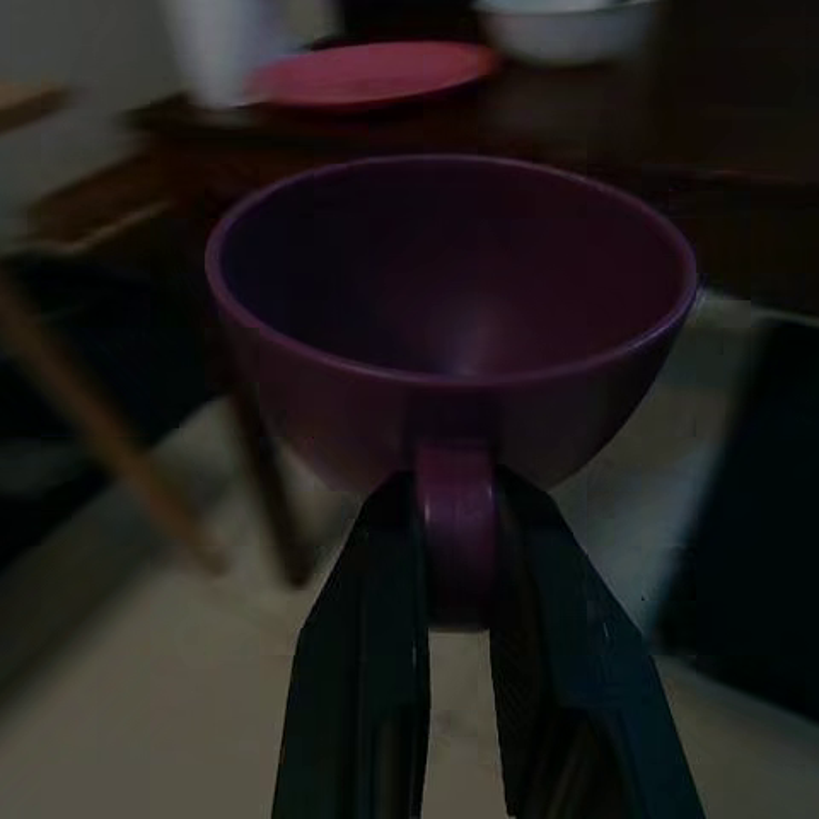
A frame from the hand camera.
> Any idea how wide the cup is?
~7.8 cm
